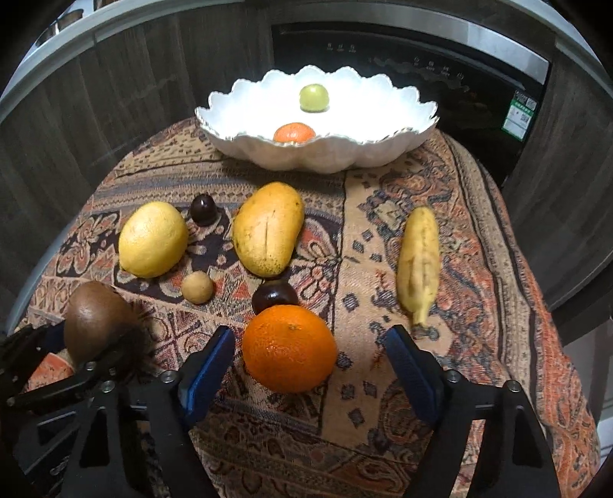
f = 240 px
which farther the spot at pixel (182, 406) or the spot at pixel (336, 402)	the spot at pixel (336, 402)
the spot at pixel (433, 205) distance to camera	20.3 cm
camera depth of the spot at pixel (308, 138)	21.2 cm
